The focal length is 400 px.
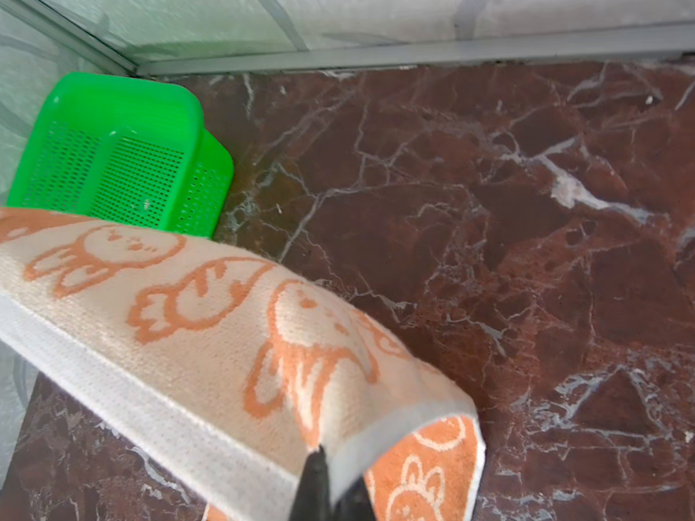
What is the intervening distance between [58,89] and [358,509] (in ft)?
2.30

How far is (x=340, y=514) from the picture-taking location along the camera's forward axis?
0.243ft

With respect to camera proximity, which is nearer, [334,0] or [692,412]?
[692,412]

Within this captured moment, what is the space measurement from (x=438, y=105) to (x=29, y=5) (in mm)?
608

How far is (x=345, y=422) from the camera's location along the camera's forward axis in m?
0.10

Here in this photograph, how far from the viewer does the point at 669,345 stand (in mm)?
275

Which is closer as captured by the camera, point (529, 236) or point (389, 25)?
point (529, 236)

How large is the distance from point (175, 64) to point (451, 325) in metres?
0.55

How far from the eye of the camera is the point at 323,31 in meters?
0.45

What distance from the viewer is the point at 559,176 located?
320 millimetres

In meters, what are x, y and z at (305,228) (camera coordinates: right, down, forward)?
(-0.047, -0.033, 0.425)

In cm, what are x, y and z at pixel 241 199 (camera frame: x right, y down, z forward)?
(-13.1, -7.0, 47.7)

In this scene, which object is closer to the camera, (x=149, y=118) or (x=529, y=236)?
(x=529, y=236)

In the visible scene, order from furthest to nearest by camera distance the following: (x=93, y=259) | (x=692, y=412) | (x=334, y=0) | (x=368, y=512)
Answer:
(x=334, y=0), (x=692, y=412), (x=93, y=259), (x=368, y=512)

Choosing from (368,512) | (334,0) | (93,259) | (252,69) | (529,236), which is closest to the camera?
(368,512)

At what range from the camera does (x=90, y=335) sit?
0.435 ft

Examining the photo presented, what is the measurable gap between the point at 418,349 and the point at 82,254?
10.37 inches

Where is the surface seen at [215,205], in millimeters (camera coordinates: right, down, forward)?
(-159, -62, 465)

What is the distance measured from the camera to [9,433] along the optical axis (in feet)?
2.19

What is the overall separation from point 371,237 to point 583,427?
214 millimetres

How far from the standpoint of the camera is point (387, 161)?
39.3 cm

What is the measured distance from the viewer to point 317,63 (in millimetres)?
469
